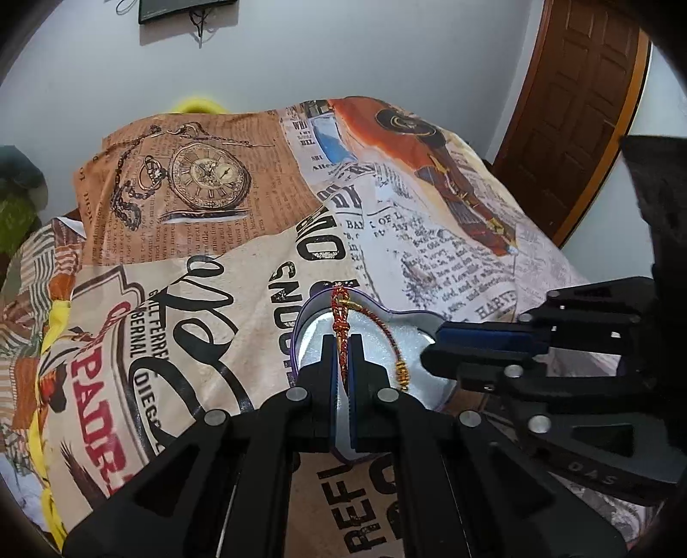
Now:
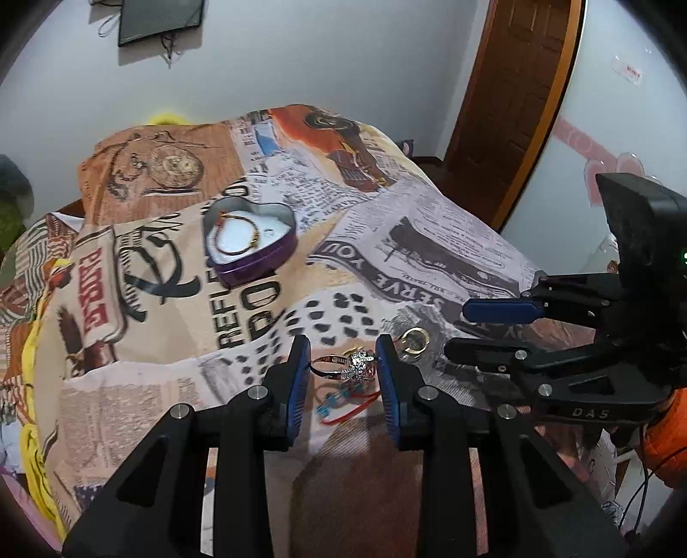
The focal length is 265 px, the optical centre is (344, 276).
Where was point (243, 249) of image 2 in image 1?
hidden
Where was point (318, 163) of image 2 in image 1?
[421, 192]
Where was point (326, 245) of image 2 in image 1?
hidden
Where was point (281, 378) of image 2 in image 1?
on the gripper
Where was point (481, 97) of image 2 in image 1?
[536, 102]
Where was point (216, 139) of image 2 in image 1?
[264, 135]
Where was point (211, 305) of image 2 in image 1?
[323, 491]
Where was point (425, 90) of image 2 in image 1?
[480, 90]
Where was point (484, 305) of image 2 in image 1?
moved
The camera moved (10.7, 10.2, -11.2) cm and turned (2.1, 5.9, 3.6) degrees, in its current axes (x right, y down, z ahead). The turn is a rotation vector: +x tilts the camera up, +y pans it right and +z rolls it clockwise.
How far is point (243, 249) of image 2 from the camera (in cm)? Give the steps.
Match in image 1: hidden, so can't triangulate
Estimated depth ≈ 23.4 cm
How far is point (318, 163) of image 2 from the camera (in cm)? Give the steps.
Match in image 1: (421, 192)
Lens distortion: too large to triangulate
Estimated depth ≈ 44.8 cm
